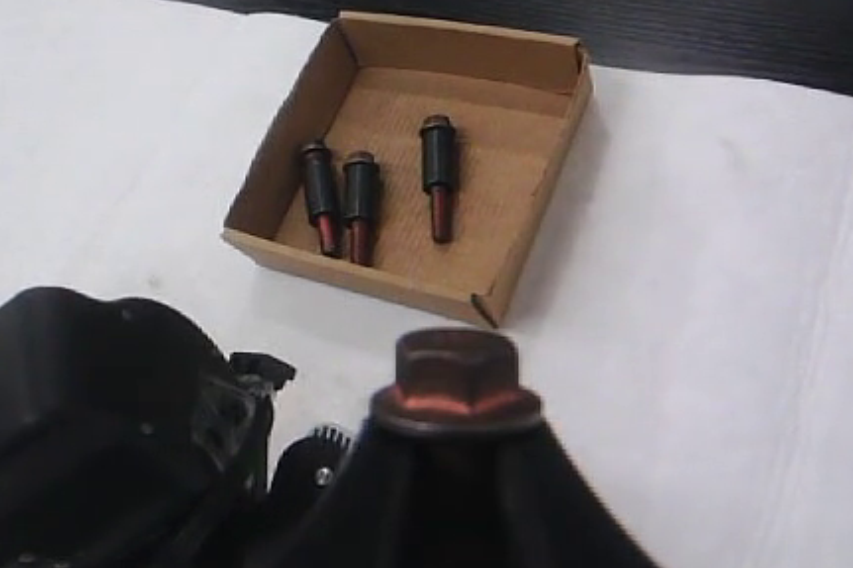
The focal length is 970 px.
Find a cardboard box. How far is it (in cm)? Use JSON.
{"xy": [515, 90], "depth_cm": 55.2}
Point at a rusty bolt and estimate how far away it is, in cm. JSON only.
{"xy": [458, 386], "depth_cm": 10.8}
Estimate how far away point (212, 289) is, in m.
0.548
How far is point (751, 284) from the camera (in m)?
0.458
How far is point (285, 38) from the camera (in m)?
0.629
